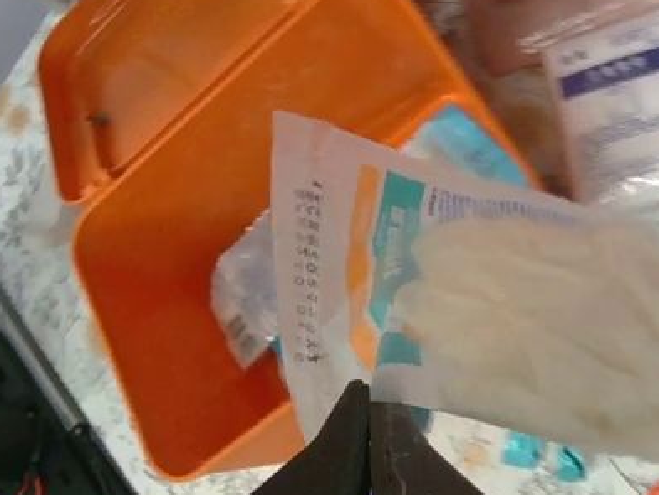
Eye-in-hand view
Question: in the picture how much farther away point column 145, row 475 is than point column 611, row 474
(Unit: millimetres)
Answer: 153

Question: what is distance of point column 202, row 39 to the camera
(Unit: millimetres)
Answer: 430

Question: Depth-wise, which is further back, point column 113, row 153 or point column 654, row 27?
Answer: point column 113, row 153

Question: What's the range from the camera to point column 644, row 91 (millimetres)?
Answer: 353

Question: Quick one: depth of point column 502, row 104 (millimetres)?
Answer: 416

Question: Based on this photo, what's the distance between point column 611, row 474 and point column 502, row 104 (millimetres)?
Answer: 210

